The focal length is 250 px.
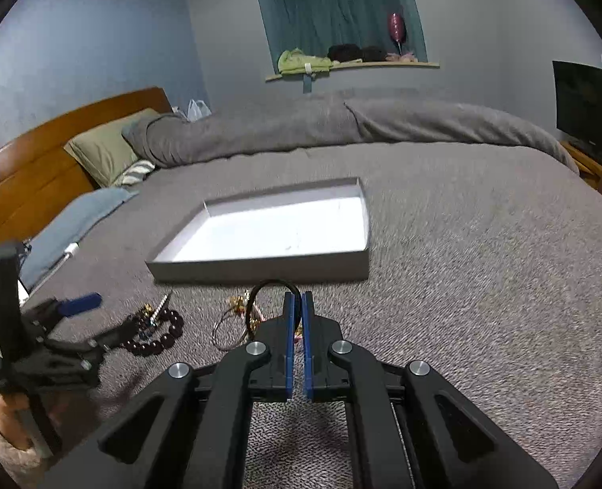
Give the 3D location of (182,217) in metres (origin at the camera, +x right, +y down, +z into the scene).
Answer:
(-0.254, -0.057, 0.481)

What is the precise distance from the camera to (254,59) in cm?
179.1

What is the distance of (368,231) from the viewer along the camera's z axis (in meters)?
0.257

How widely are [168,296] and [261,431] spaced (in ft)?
0.707

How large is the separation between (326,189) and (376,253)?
6.36 inches

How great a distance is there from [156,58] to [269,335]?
2.298m

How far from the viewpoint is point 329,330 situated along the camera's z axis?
3.70 inches

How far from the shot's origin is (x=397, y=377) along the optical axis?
0.233ft

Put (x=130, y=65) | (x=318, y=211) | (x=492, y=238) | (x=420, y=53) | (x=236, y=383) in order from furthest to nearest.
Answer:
(x=420, y=53)
(x=130, y=65)
(x=318, y=211)
(x=492, y=238)
(x=236, y=383)

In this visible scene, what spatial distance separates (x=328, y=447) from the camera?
0.109 meters

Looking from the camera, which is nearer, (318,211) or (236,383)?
(236,383)

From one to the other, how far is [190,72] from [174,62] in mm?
247

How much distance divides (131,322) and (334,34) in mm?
2961

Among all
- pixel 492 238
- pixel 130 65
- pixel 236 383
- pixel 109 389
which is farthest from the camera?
pixel 130 65

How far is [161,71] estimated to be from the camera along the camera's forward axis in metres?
1.404

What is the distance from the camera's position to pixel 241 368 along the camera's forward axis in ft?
0.227

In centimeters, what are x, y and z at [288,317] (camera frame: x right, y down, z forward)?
(-0.5, 3.1, 10.2)

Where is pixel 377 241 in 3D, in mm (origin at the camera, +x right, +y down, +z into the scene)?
(90, -3, 282)

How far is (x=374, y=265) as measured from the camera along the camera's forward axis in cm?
24.9

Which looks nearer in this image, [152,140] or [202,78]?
[152,140]

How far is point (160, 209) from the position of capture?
563 mm

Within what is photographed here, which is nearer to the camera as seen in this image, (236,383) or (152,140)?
(236,383)

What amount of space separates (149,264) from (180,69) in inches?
88.87
